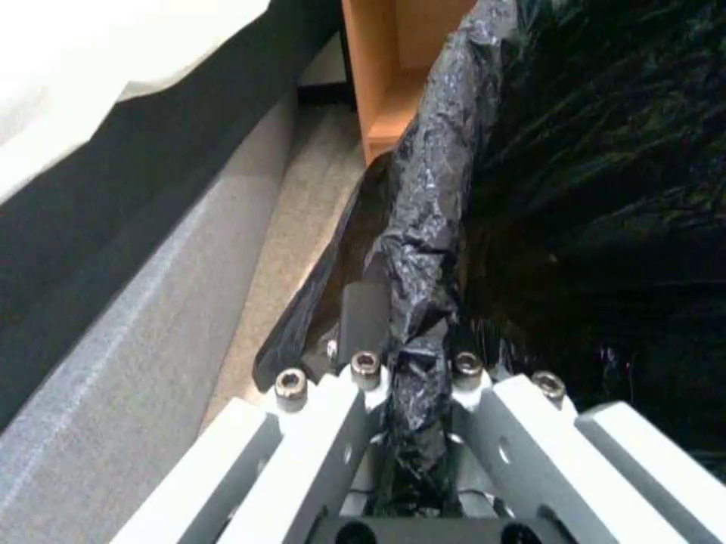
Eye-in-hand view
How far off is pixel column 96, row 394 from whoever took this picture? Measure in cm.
~32.1 cm.

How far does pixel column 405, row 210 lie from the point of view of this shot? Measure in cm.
~11.2 cm.

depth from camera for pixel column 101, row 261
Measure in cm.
~33.3 cm.

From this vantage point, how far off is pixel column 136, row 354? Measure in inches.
~14.4 in.

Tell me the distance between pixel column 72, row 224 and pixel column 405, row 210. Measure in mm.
~313 mm.

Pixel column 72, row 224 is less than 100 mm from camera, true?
No.

